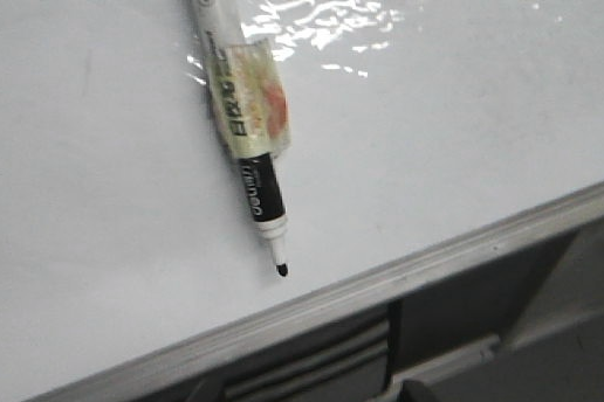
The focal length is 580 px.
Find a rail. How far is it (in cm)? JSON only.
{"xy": [417, 267], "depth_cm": 29.5}
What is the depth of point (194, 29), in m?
0.23
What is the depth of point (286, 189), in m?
0.26
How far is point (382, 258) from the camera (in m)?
0.29
